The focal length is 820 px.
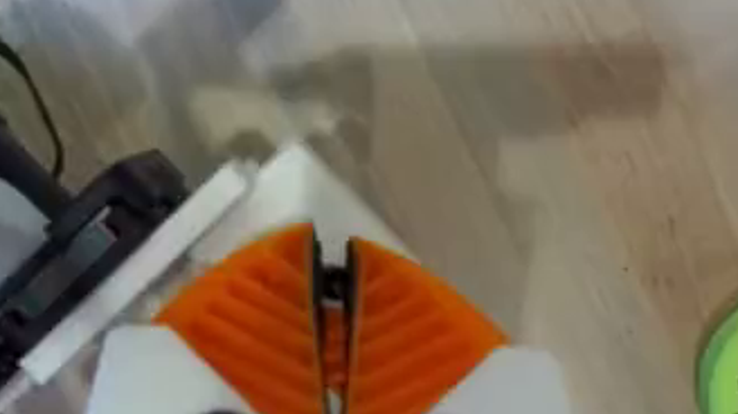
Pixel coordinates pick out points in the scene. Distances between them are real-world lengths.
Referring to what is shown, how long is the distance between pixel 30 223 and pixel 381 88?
21.2cm

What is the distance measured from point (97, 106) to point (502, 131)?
18.7 cm

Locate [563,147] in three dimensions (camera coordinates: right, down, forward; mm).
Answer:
(87, -27, 378)

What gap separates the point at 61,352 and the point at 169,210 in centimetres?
4.3

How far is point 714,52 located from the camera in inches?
14.60

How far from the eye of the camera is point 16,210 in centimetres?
18.6

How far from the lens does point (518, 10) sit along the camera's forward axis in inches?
14.53

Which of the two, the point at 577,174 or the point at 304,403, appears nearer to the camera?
the point at 304,403

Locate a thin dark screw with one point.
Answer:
[331, 277]

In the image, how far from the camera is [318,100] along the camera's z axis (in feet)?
1.234

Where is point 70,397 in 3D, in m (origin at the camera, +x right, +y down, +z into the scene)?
(-0.148, 0.094, 0.400)

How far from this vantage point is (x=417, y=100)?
376mm

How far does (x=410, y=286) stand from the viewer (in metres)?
0.157

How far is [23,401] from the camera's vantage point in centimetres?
39.9

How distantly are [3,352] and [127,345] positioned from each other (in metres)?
0.078

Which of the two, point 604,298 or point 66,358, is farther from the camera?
point 604,298

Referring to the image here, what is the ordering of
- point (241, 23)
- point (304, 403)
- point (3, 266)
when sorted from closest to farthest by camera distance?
point (304, 403)
point (3, 266)
point (241, 23)

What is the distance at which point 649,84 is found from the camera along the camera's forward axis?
1.224ft
